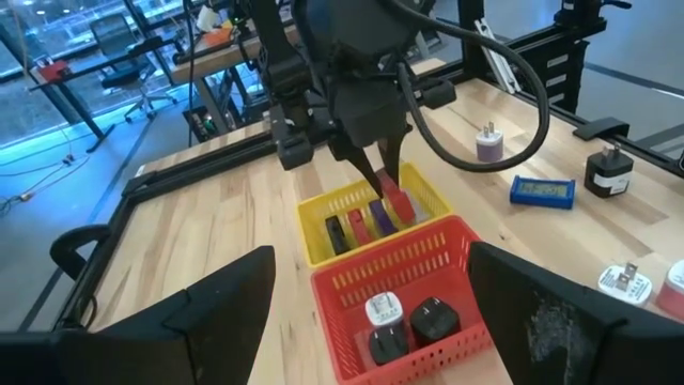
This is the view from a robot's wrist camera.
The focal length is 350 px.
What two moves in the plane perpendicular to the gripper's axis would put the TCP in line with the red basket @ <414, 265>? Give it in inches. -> 2 in to the right / 5 in down.
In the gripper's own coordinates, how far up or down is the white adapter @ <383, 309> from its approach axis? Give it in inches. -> 5 in down.
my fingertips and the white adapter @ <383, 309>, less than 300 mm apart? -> Yes.
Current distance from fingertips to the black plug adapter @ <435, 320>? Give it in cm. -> Approx. 19 cm.
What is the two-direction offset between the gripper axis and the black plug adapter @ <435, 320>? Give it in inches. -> 2 in to the right / 5 in down.
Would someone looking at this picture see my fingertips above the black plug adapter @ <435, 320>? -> Yes.
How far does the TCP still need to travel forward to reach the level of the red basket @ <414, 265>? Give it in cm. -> Approx. 20 cm.
